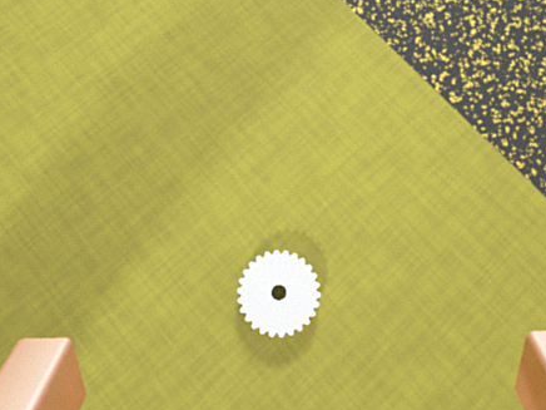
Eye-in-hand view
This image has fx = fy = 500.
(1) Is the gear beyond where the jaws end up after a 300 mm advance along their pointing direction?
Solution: Nope.
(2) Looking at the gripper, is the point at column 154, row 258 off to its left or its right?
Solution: Left.
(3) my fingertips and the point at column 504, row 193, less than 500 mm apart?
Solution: Yep.
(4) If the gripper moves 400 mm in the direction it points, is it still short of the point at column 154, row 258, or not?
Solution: Nope.
